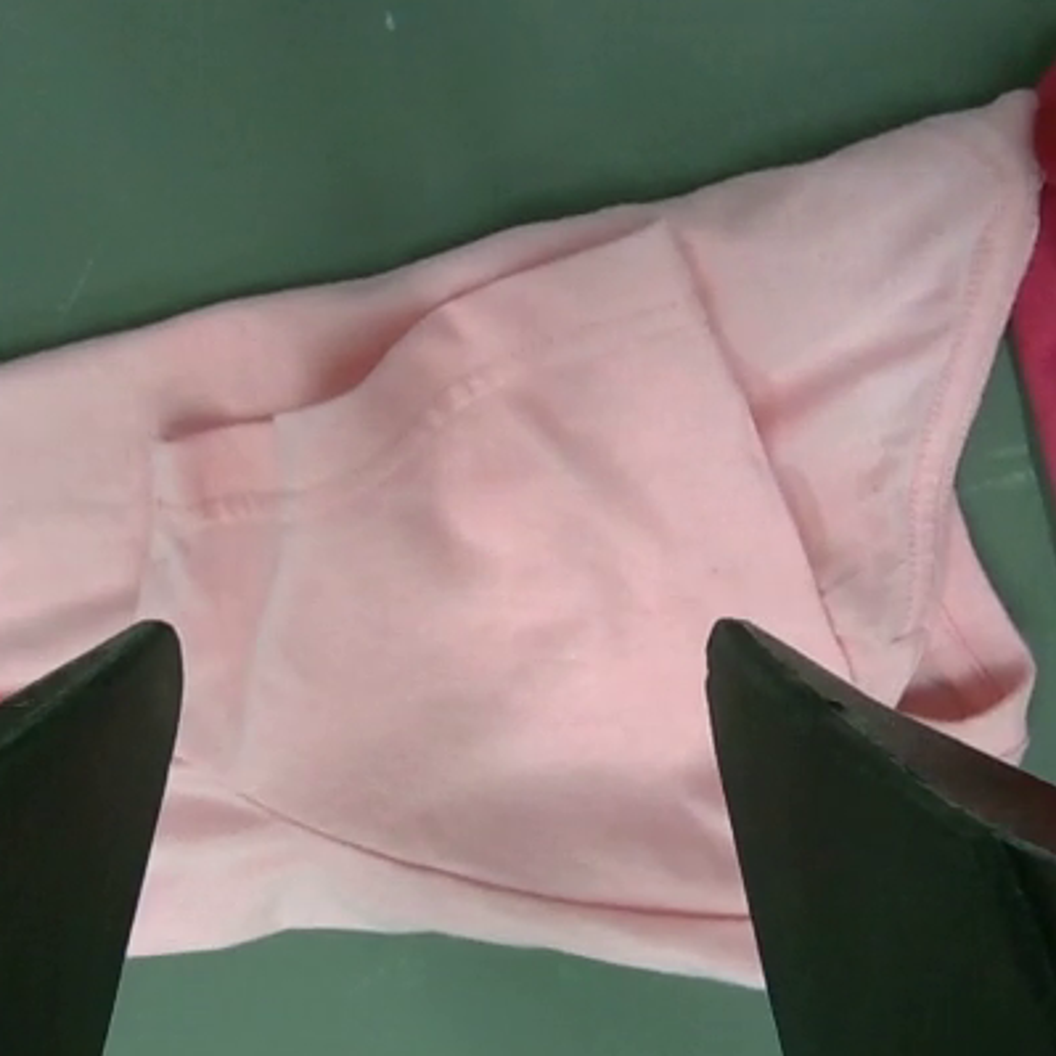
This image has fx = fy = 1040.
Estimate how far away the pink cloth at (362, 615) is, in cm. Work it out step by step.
Physical size ~ 16.9 cm
Endpoints: (280, 294), (443, 930)
Apparent size = sqrt((443 - 280)**2 + (930 - 294)**2) = 657 px
Depth = focal length * physical size / apparent size = 1040 * 16.9 / 657 = 26.8 cm
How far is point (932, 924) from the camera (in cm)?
8.0
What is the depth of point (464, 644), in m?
0.263
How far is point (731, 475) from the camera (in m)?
0.238
